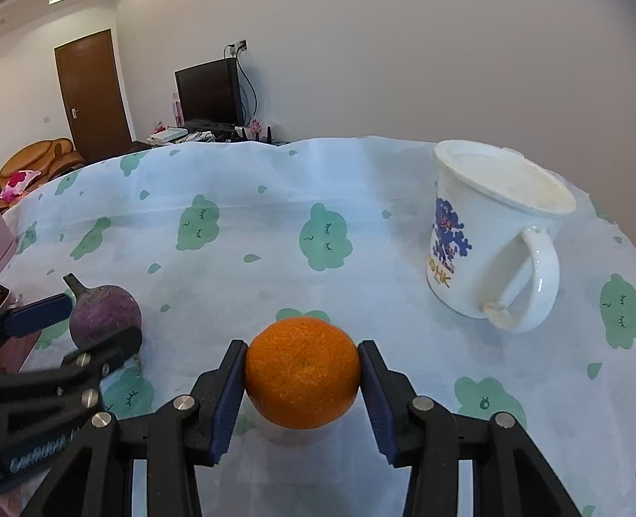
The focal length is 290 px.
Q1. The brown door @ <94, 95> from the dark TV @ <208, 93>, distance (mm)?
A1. 2822

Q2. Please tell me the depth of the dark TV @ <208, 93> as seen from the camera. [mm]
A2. 1531

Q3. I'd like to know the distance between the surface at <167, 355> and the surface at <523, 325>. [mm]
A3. 207

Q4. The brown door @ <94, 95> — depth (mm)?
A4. 2565

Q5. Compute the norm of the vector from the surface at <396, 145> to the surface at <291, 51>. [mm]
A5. 1317

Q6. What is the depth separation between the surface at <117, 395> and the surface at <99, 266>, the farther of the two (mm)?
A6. 92

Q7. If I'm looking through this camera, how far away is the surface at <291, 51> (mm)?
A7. 1171

